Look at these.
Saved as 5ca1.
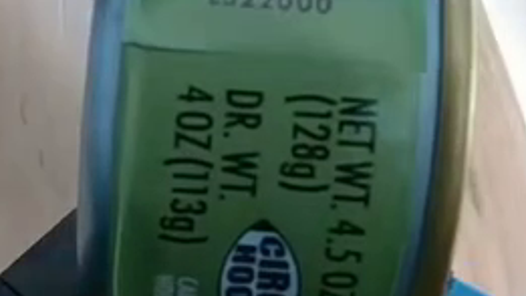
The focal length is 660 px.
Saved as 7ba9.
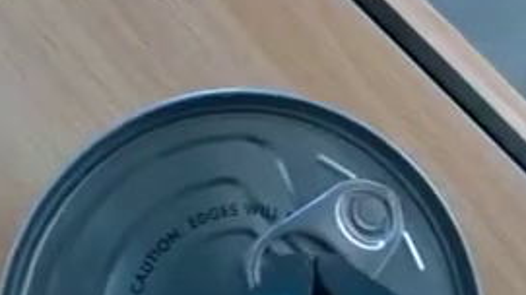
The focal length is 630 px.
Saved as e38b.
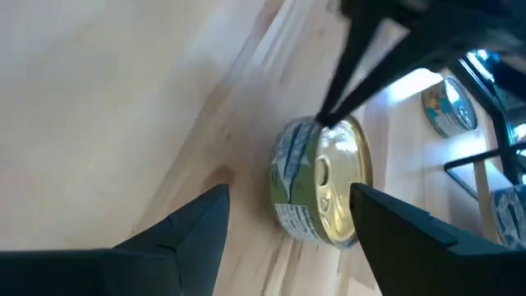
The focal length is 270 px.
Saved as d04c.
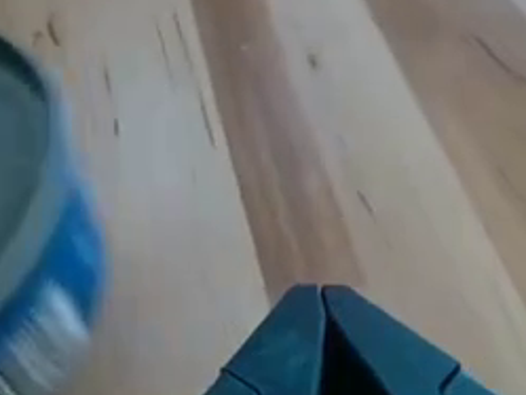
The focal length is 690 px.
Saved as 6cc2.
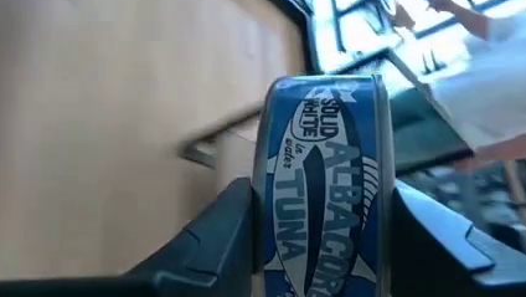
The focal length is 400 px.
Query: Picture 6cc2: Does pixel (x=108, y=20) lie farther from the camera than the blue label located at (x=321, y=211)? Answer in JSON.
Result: {"answer": true}
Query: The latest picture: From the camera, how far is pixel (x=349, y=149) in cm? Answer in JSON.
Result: {"answer_cm": 8.9}
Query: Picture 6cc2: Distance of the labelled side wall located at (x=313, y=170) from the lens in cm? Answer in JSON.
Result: {"answer_cm": 8.9}
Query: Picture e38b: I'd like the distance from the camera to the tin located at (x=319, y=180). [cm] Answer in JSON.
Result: {"answer_cm": 15.2}
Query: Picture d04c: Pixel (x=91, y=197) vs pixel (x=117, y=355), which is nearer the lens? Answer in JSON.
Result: {"answer": "pixel (x=117, y=355)"}
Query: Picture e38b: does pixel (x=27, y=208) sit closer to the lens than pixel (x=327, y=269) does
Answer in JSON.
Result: {"answer": true}
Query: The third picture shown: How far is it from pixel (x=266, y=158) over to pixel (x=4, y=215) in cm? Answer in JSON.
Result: {"answer_cm": 14.1}
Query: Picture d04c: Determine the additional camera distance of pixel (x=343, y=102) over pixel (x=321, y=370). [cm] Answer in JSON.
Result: {"answer_cm": 8.1}
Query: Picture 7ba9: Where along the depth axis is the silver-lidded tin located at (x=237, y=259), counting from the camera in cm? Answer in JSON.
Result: {"answer_cm": 11.5}
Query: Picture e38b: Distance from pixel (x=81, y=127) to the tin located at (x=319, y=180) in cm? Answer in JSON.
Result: {"answer_cm": 13.1}
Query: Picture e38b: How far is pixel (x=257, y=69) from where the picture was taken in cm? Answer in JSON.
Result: {"answer_cm": 22.6}
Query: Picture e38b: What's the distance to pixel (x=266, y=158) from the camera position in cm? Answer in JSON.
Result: {"answer_cm": 19.8}
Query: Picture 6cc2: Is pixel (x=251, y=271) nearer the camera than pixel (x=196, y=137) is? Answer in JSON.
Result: {"answer": true}
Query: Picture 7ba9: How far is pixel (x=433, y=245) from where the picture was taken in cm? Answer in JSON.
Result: {"answer_cm": 12.0}
